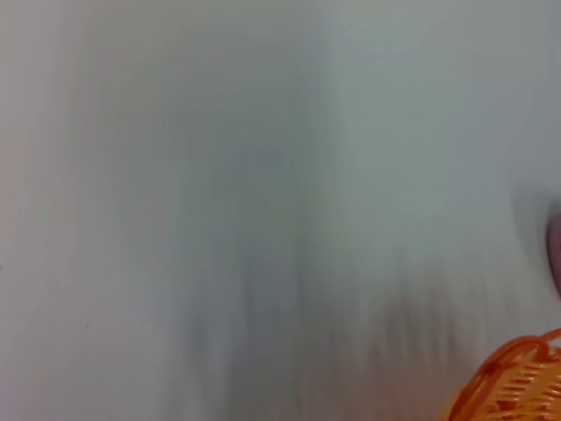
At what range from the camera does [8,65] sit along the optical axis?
0.153 metres

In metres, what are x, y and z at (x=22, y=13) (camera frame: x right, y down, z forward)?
(-0.069, -0.052, 0.159)

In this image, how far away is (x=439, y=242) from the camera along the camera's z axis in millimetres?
262

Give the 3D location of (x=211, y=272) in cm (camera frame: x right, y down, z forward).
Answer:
(-2.1, 1.9, 17.8)

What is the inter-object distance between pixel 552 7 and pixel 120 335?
0.400 meters

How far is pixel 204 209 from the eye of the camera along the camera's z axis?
0.182m

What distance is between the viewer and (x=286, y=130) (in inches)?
8.45

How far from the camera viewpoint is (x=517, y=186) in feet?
1.061

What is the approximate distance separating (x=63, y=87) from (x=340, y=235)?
110 millimetres

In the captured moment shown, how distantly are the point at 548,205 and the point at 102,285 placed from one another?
27.8 cm

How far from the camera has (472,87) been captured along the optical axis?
317mm

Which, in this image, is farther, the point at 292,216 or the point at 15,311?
the point at 292,216

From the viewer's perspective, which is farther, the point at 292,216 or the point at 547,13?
the point at 547,13

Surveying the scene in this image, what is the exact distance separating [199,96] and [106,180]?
0.151ft

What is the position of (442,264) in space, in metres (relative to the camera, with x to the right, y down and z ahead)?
(0.072, 0.024, 0.260)

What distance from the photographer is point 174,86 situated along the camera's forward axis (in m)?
0.186

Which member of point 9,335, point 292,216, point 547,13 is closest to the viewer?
point 9,335

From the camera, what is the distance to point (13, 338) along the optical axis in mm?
136

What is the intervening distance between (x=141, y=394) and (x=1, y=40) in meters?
0.098

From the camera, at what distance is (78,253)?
0.152 meters

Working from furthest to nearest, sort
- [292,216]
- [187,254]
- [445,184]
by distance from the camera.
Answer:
[445,184], [292,216], [187,254]

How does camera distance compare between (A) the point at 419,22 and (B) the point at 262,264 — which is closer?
(B) the point at 262,264

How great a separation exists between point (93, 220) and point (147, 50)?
59 mm
